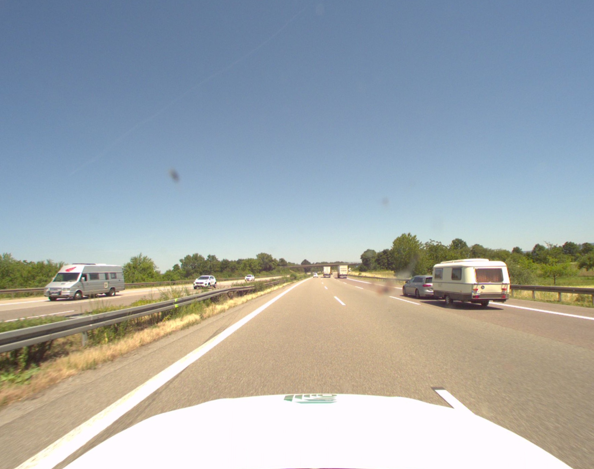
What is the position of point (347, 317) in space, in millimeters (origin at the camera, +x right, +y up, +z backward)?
(1747, -2863, -10954)

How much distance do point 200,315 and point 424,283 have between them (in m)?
13.1

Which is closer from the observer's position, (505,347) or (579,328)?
(505,347)

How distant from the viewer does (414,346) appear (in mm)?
6512

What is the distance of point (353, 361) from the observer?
17.6ft

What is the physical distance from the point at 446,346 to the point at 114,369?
20.6ft

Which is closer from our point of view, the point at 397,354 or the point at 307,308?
the point at 397,354

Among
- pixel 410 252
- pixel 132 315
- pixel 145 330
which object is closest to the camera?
pixel 132 315

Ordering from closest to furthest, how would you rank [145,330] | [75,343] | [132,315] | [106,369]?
[106,369] → [75,343] → [132,315] → [145,330]

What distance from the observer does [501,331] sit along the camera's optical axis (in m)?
8.09

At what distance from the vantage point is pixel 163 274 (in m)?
60.1

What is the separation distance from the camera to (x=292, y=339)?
24.6ft

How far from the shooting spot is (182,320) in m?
10.6

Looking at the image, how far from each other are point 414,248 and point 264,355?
5512 centimetres

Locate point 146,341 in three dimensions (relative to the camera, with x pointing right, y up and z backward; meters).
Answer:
(-3.52, -2.49, -7.51)

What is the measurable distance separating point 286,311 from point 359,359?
25.7 feet

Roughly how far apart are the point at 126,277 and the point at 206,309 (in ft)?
66.1

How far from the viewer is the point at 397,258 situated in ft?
190

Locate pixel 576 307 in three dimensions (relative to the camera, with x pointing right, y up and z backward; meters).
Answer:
(12.00, -3.11, -13.33)

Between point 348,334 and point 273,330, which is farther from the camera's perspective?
point 273,330

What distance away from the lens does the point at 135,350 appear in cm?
680

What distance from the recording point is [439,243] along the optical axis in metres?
65.6

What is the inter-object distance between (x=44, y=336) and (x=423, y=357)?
6.68 meters
